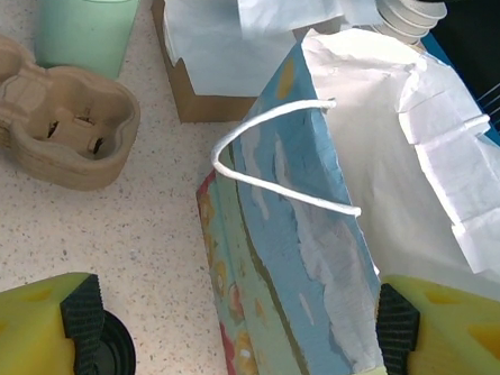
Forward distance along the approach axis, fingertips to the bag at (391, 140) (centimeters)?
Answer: about 25.7 cm
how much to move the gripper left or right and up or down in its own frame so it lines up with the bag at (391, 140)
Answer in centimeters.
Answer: 12.8 cm to the right, 9.7 cm down
